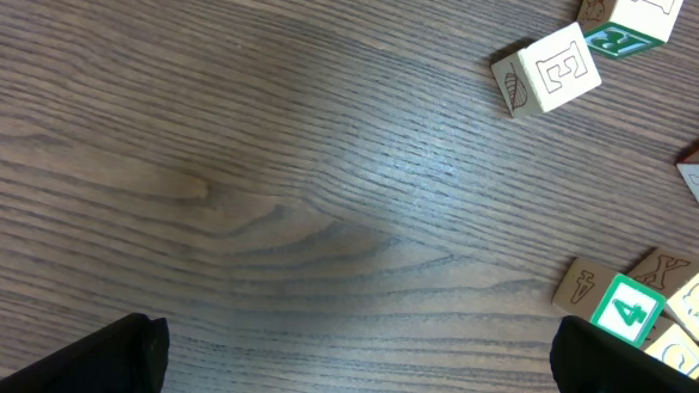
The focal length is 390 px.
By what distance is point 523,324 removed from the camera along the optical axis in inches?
8.45

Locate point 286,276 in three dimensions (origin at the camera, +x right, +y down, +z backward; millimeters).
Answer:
(-33, 42, -202)

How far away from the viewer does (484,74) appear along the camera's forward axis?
0.20 metres

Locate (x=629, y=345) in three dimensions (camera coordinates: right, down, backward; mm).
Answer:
(55, 29, -75)

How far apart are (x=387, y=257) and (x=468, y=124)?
0.08 meters

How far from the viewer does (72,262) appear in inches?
7.58

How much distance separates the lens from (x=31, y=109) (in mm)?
185

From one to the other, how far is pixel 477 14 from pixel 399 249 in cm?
12.7

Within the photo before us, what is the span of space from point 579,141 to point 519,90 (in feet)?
0.17

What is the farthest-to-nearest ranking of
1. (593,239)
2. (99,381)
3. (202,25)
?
(593,239)
(202,25)
(99,381)

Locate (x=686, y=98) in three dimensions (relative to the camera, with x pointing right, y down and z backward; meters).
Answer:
(0.183, -0.053, -0.211)

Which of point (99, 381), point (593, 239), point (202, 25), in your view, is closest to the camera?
point (99, 381)

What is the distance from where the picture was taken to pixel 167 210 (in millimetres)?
194

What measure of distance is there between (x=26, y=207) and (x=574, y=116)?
28.5 centimetres

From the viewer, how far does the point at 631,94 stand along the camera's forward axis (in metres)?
0.21

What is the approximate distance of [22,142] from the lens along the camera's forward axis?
18.6cm

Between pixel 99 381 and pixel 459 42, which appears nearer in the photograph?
pixel 99 381

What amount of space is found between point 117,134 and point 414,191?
0.499ft

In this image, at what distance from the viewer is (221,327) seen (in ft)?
0.66

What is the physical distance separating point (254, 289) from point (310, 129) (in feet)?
0.29

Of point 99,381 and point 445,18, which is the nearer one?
point 99,381

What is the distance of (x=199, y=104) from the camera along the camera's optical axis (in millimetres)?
192

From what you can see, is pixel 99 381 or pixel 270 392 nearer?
pixel 99 381
